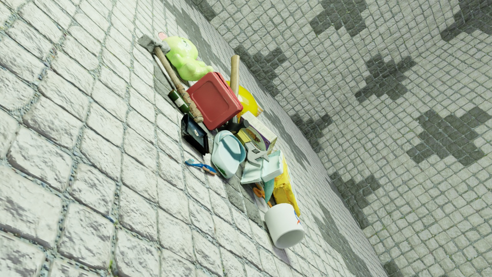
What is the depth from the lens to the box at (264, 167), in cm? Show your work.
Edge pixels: (241, 179), (283, 163)
Physical size across the line of sight ≈ 14.4 cm
Size in the image = √((283 - 241)² + (179 - 163)²) = 45 px
Focal length ≈ 350 px
Depth = focal length × physical size / size in the image = 350 × 14.4 / 45 = 112.0 cm
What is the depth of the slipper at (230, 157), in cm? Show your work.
Edge pixels: (215, 135), (242, 162)
Physical size across the line of sight ≈ 11.3 cm
Size in the image = √((242 - 215)² + (162 - 135)²) = 38 px
Depth = focal length × physical size / size in the image = 350 × 11.3 / 38 = 104.1 cm
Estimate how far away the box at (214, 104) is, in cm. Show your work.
Edge pixels: (198, 79), (227, 121)
Physical size across the line of sight ≈ 16.2 cm
Size in the image = √((227 - 198)² + (121 - 79)²) = 51 px
Depth = focal length × physical size / size in the image = 350 × 16.2 / 51 = 111.2 cm
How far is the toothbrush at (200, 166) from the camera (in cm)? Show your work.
Edge pixels: (185, 161), (216, 173)
Physical size across the line of sight ≈ 8.3 cm
Size in the image = √((216 - 185)² + (173 - 161)²) = 33 px
Depth = focal length × physical size / size in the image = 350 × 8.3 / 33 = 88.0 cm
